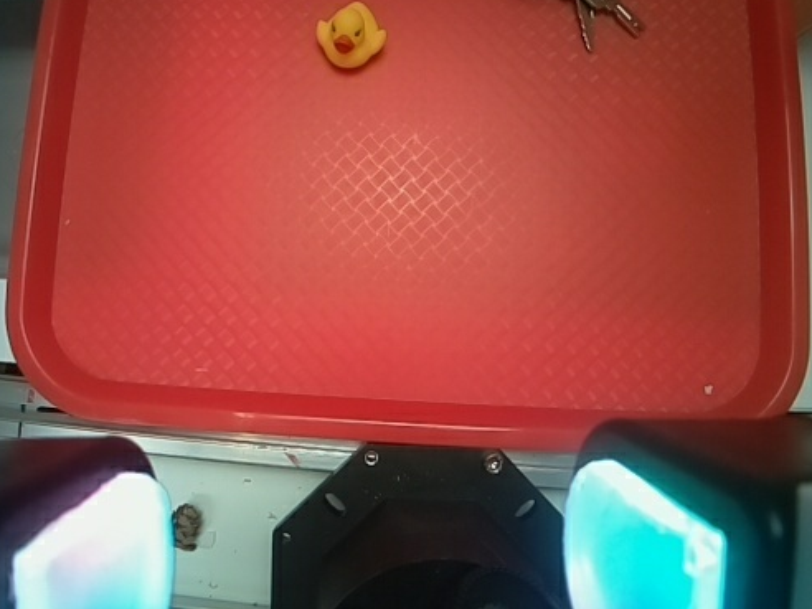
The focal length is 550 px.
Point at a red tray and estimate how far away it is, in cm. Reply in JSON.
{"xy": [391, 406], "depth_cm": 26.7}
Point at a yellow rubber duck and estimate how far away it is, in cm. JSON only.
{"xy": [350, 38], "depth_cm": 27.4}
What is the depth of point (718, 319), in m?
0.269
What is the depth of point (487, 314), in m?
0.273
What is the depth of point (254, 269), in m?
0.280
